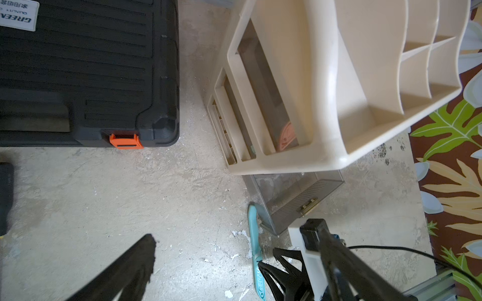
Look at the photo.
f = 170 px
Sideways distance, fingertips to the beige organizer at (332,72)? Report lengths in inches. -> right by 2.1 inches
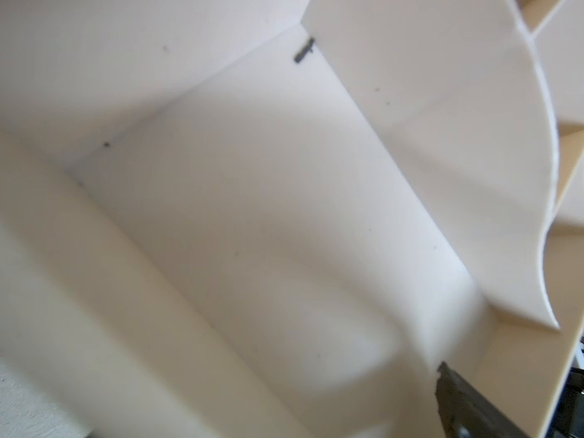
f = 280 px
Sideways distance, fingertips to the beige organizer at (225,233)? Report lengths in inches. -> left by 0.9 inches
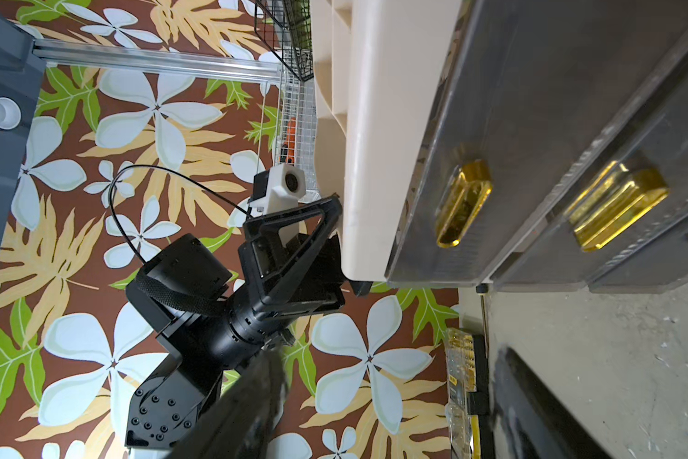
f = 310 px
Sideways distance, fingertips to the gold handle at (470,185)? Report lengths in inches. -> right by 1.3 inches
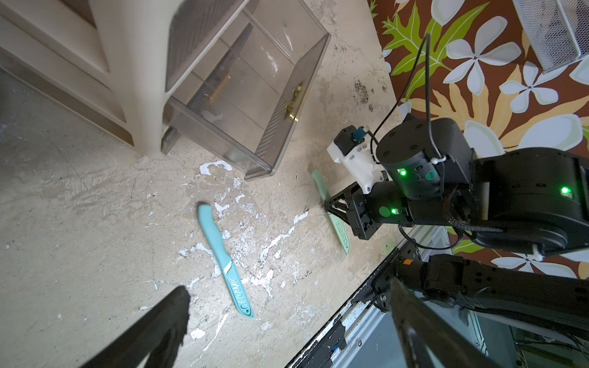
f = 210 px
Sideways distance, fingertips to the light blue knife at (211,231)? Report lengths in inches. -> left by 4.3 inches
